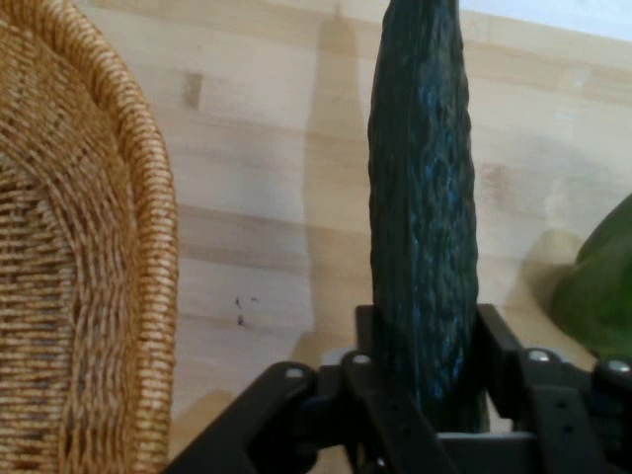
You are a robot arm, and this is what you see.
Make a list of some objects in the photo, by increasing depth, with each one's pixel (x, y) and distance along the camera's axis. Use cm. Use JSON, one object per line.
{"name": "green vegetable", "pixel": [425, 253], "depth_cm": 16.0}
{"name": "green vegetable", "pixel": [592, 304], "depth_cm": 22.5}
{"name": "brown wicker basket", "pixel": [88, 219], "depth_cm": 24.5}

